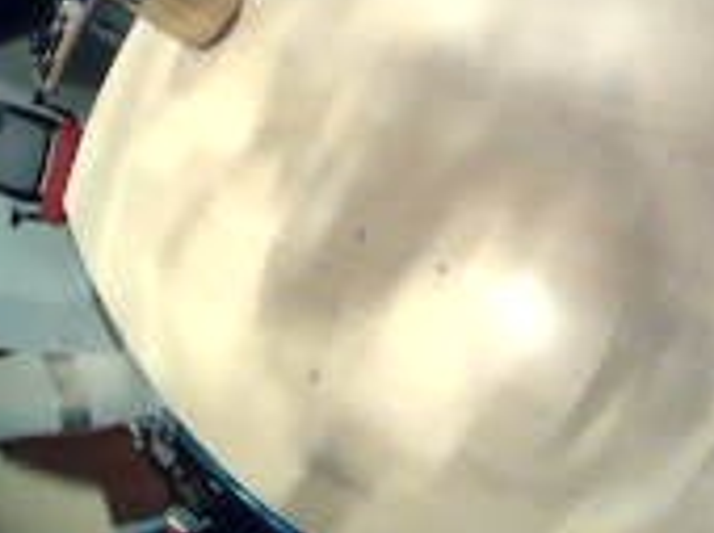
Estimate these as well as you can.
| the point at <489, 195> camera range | 18.0 centimetres. |
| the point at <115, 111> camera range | 41.3 centimetres. |
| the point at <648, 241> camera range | 14.1 centimetres. |
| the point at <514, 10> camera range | 15.4 centimetres. |
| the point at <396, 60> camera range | 19.9 centimetres. |
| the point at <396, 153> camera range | 20.5 centimetres. |
